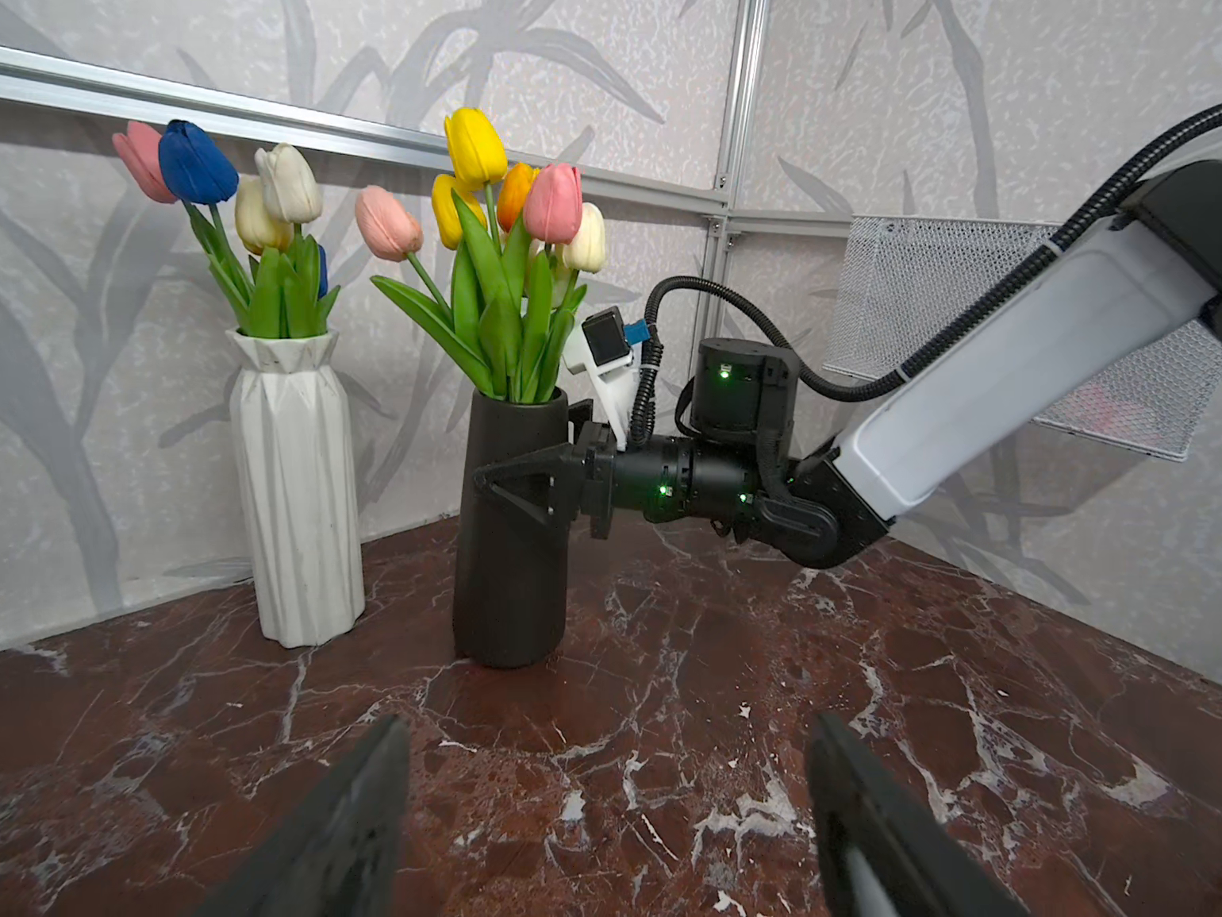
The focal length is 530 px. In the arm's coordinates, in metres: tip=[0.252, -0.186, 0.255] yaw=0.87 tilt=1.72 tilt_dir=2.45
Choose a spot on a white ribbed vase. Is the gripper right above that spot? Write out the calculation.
White ribbed vase: at (297, 491)
Spot straight below the gripper: below the image
Offset right in the image ≈ -0.221 m
Offset up in the image ≈ 0.301 m
Image right, in the arm's axes = (cos(yaw), sin(yaw)) = (cos(0.87), sin(0.87)) = (0.645, 0.764)
Image up, in the arm's axes = (-sin(yaw), cos(yaw)) = (-0.764, 0.645)
Move = offset right · image right + offset up · image up = -0.221 · (0.645, 0.764) + 0.301 · (-0.764, 0.645) = (-0.373, 0.025) m
New position = tip + move = (0.252, -0.186) + (-0.373, 0.025) = (-0.121, -0.161) m
Length of the move = √((-0.373)² + 0.025²) = 0.374 m
Lined up (within 0.02 m)? 0.374 ≥ 0.02, so no
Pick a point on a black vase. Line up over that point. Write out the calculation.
Black vase: at (507, 592)
Spot straight below the gripper: below the image
Offset right in the image ≈ -0.060 m
Offset up in the image ≈ 0.293 m
Image right, in the arm's axes = (cos(yaw), sin(yaw)) = (cos(0.87), sin(0.87)) = (0.645, 0.764)
Image up, in the arm's axes = (-sin(yaw), cos(yaw)) = (-0.764, 0.645)
Move = offset right · image right + offset up · image up = -0.060 · (0.645, 0.764) + 0.293 · (-0.764, 0.645) = (-0.263, 0.143) m
New position = tip + move = (0.252, -0.186) + (-0.263, 0.143) = (-0.011, -0.043) m
Length of the move = √((-0.263)² + 0.143²) = 0.299 m
Lined up already (within 0.02 m)? 0.299 ≥ 0.02, so no
